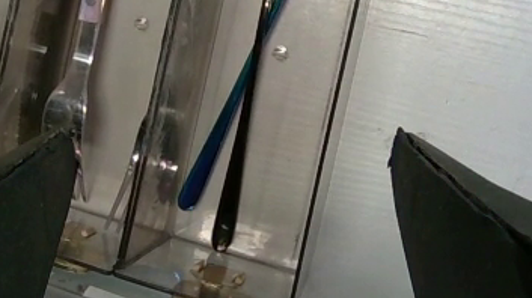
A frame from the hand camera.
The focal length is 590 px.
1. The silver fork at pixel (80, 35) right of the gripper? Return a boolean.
False
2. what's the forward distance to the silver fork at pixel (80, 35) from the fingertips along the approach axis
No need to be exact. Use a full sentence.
The fingertips would draw even with the silver fork at pixel (80, 35) after a forward move of 14cm.
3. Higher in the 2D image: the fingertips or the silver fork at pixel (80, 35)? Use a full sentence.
The silver fork at pixel (80, 35) is higher in the 2D image.
